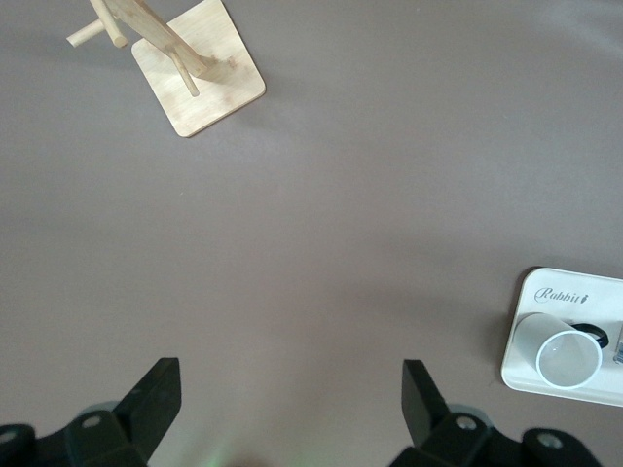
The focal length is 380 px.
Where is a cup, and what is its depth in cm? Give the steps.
Pixel: (563, 354)
Opposite edges: (542, 377), (569, 325)
Size in pixels = √((569 − 542)² + (377 − 325)²) = 59 px
True size ≈ 9.2 cm
Depth = focal length × true size ÷ size in pixels = 380 × 9.2 ÷ 59 = 59.3 cm
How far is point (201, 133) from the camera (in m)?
0.61
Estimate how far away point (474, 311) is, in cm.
64.1
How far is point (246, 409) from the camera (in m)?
0.68
